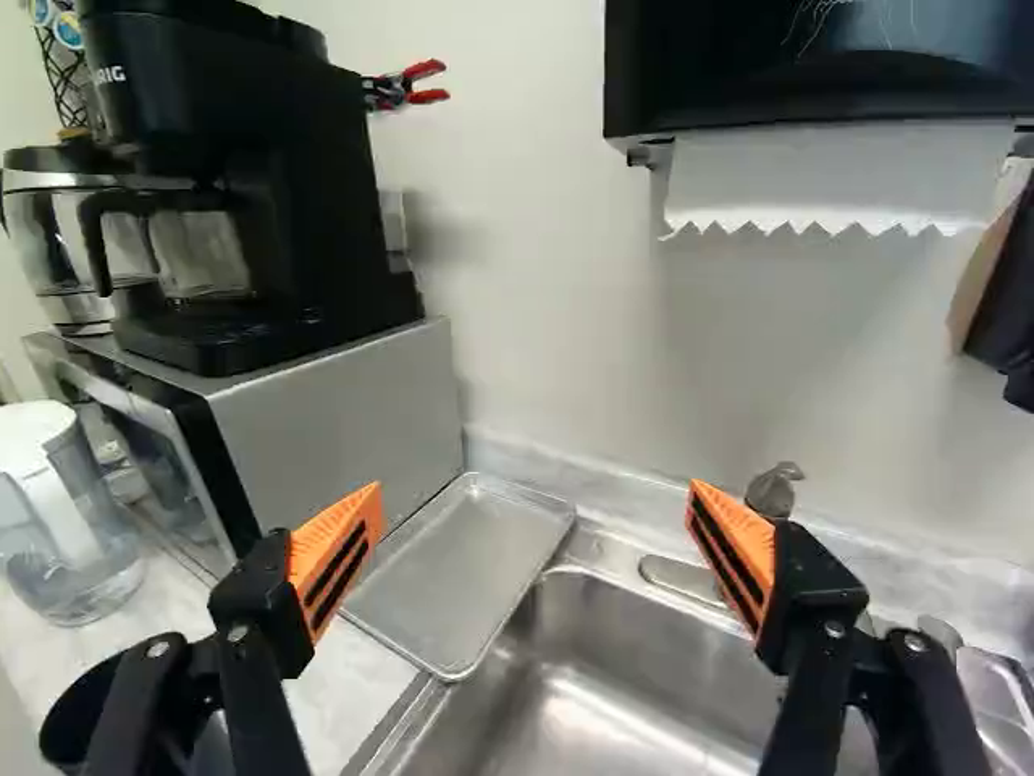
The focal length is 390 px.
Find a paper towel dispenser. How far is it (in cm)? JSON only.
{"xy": [808, 71], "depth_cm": 21.8}
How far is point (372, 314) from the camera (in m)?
0.516
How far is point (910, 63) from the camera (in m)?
0.197
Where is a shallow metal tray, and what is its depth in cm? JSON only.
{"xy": [470, 566], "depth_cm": 57.1}
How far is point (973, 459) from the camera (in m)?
0.425
